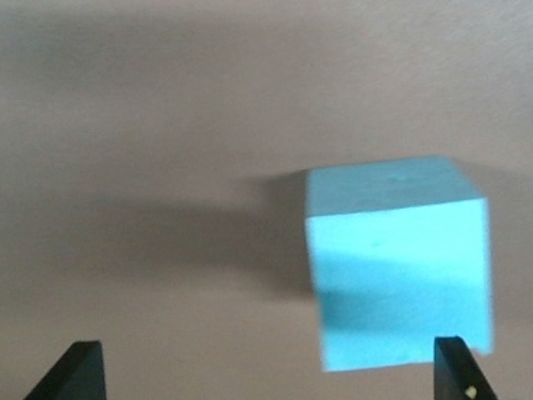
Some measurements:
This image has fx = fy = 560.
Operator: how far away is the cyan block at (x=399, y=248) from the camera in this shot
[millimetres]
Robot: 196 mm
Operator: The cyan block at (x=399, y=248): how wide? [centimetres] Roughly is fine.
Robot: 6 cm
